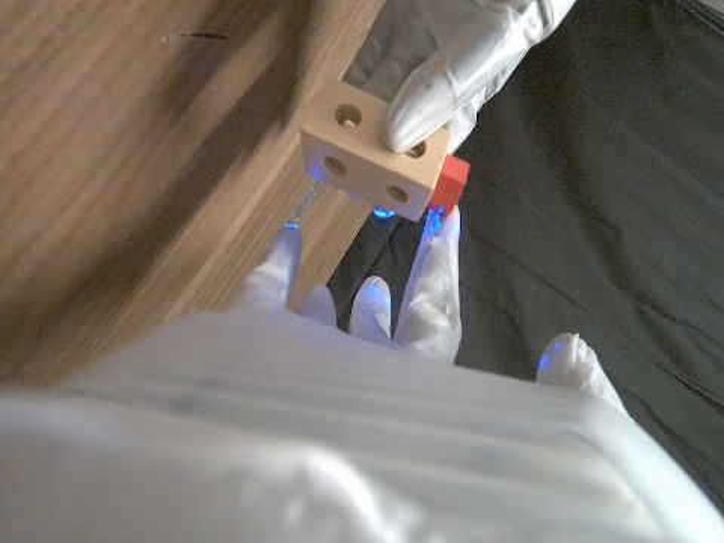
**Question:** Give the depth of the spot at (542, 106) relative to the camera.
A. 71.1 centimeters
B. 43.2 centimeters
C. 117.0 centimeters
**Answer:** A

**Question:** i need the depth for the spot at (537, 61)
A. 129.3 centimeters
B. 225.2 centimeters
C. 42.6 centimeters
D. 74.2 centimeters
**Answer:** D

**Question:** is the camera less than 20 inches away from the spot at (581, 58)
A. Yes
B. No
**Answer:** B

